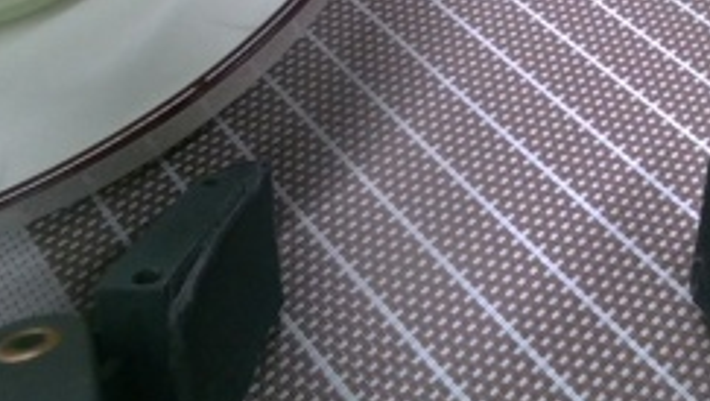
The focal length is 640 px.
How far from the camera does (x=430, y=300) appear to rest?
105 mm

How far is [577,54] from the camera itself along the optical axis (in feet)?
0.404

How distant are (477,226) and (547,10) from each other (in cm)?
5.2

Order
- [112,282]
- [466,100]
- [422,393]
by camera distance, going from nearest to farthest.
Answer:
[112,282]
[422,393]
[466,100]

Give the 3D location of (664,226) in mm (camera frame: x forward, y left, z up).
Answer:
(106, -54, -5)

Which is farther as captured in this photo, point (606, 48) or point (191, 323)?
point (606, 48)

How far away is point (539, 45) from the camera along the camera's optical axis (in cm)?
12.5

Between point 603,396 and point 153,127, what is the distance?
0.250ft

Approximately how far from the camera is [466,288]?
105mm

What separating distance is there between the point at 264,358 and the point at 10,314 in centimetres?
4.4

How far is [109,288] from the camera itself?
0.213 feet

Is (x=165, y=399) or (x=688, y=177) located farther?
(x=688, y=177)

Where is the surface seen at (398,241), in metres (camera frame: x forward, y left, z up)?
(0.110, -0.008, -0.007)

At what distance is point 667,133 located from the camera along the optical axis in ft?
0.372

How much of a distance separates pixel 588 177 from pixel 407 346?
0.045 metres

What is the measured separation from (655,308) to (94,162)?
0.086m

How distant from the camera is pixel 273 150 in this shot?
0.396 ft

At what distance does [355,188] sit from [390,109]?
0.059 feet

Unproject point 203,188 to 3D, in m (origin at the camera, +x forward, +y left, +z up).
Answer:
(0.085, 0.019, 0.002)

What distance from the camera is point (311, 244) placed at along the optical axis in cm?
11.2

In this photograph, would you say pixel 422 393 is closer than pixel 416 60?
Yes

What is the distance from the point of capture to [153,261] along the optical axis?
0.226 ft

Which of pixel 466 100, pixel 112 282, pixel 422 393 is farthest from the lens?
pixel 466 100
